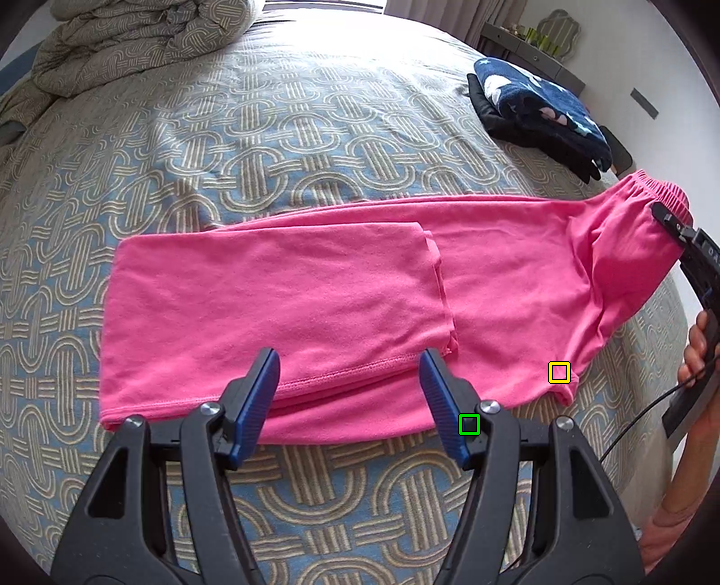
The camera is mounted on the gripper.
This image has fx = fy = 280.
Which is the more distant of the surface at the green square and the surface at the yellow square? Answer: The surface at the yellow square
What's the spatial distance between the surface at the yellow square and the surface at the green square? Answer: Approx. 17.0 cm
